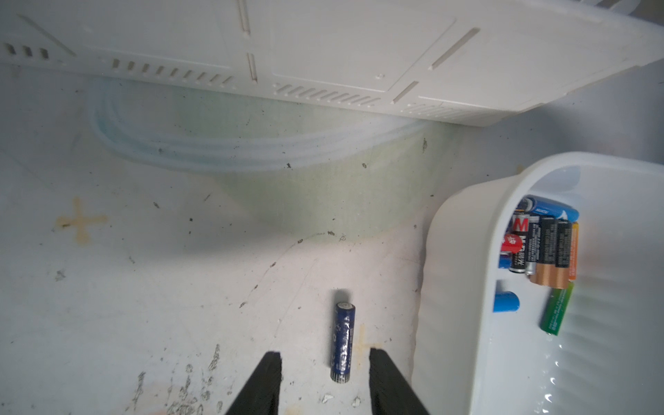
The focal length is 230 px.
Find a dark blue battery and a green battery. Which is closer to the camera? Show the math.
Dark blue battery: pixel (344, 310), depth ≈ 15.1 cm
Green battery: pixel (556, 306), depth ≈ 18.6 cm
Depths: 15.1 < 18.6
Closer: dark blue battery
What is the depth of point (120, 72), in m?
0.117
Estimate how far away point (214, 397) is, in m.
0.150
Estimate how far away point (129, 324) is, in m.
0.137
